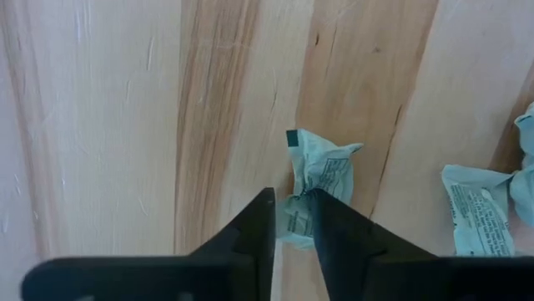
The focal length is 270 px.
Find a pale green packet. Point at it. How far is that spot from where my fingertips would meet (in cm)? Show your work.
Where the fingertips would meet: at (294, 200), depth ~ 11.0 cm
Pale green packet: at (476, 186), depth ~ 11.1 cm
Forward = object depth - fingertip depth = 11.1 - 11.0 = 0.1 cm
Right of the fingertips ~ 7.6 cm
Down from the fingertips ~ -0.5 cm
Distance = sqrt(forward**2 + right**2 + down**2) = sqrt(0.1**2 + 7.6**2 + (-0.5)**2) = 7.6 cm
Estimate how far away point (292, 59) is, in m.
0.094
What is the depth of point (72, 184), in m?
0.102
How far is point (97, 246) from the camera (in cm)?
11.2
